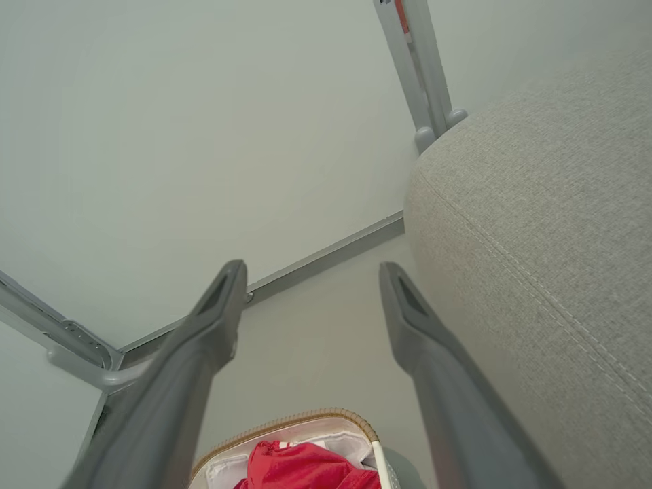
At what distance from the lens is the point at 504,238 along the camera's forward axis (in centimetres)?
28.0

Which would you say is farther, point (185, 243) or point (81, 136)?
point (185, 243)

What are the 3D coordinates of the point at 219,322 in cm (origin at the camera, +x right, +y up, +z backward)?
(-2.7, -2.0, -8.1)

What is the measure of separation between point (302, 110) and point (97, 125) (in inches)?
15.53

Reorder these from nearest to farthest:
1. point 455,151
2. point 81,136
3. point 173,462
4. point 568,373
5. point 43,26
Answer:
point 173,462, point 568,373, point 455,151, point 43,26, point 81,136

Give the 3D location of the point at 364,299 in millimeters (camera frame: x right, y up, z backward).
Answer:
(91, -129, -783)

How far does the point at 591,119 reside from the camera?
0.974ft

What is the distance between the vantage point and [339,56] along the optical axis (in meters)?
0.626

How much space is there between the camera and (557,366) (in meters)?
0.216

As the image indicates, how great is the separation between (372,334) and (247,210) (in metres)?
0.393

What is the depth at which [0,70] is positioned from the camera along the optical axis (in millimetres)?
530

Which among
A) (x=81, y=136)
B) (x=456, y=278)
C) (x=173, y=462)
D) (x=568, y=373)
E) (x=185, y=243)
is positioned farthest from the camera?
(x=185, y=243)

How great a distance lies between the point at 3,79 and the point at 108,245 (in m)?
0.366

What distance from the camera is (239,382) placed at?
758 mm

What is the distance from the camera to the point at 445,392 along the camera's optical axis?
65 millimetres

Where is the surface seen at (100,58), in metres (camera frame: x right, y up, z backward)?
(-0.387, 0.322, -0.556)

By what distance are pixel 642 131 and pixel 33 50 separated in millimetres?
813

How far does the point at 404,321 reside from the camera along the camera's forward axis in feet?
0.265

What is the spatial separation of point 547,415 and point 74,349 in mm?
1062

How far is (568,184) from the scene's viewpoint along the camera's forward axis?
26.4cm

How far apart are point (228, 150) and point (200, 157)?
60 mm

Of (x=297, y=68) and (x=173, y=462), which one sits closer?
(x=173, y=462)

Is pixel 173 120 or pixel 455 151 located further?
pixel 173 120
